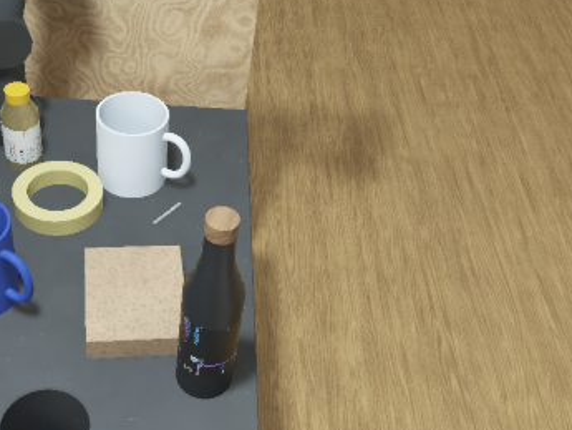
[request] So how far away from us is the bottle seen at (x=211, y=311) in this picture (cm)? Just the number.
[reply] 74
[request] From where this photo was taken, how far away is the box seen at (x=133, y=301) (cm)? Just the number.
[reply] 88
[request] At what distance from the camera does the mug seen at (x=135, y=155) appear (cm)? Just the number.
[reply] 99
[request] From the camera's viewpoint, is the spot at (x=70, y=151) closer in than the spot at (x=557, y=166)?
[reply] yes
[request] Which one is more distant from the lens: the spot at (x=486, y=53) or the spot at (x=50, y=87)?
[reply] spot at (x=486, y=53)
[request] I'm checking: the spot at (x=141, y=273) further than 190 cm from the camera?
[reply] no
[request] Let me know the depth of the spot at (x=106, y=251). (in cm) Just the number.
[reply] 93
